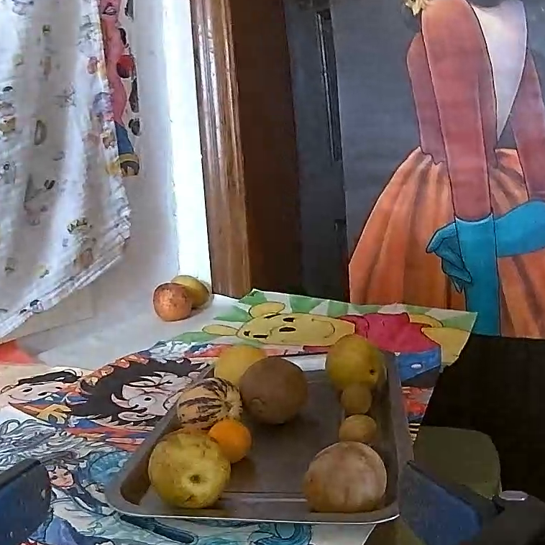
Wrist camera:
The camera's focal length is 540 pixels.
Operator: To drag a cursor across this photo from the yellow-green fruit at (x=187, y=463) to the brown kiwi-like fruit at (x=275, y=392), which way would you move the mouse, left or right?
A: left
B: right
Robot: B
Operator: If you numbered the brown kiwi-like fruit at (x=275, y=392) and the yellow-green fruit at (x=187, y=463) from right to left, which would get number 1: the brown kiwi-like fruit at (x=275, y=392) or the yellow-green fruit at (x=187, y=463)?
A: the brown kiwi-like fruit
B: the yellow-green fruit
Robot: A
